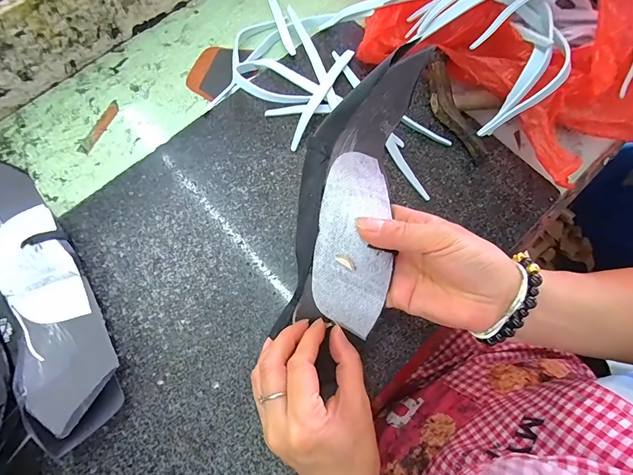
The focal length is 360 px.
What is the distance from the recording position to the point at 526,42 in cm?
35.8

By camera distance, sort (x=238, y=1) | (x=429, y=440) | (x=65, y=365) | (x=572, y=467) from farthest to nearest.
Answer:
(x=238, y=1) → (x=429, y=440) → (x=65, y=365) → (x=572, y=467)

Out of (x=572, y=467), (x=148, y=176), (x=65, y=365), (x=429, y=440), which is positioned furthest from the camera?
(x=148, y=176)

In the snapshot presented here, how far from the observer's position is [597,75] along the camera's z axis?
337 millimetres

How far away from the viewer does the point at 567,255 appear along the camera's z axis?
95.4 centimetres

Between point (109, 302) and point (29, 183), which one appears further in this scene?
point (29, 183)

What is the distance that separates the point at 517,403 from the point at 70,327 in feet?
1.25

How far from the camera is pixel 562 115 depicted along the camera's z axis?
37.8 centimetres

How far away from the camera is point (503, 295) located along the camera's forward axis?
0.23 m

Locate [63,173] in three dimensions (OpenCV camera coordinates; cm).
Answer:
(-29.0, -7.4, 41.8)

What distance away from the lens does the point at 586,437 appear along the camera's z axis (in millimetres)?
224

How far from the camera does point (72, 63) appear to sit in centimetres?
45.4

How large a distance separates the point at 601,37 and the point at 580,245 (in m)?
0.78

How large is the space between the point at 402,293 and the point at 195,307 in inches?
7.65

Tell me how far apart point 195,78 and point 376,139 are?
278mm

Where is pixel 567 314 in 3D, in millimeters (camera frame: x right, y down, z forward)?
(168, 52, 244)

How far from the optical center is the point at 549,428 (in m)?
0.25

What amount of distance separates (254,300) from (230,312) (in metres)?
0.03

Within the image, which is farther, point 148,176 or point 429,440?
point 148,176

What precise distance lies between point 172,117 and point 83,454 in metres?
0.36

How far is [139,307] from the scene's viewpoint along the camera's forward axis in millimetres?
343

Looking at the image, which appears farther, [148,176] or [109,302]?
[148,176]

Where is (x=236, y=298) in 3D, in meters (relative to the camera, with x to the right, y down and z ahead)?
(-0.076, 0.058, 0.348)
